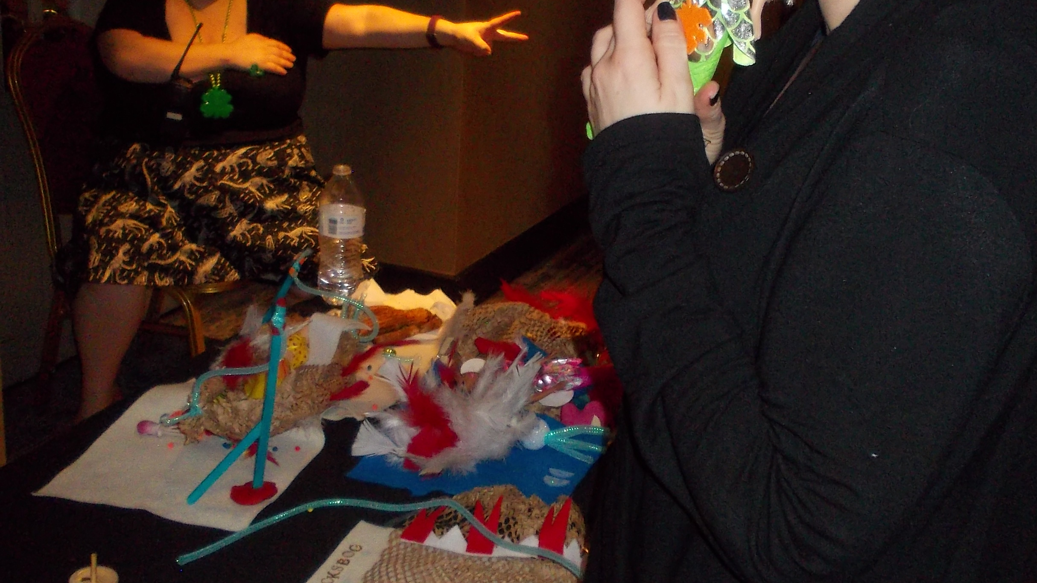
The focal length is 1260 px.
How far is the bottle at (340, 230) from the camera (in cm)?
183.1
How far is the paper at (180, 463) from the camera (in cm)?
137.0
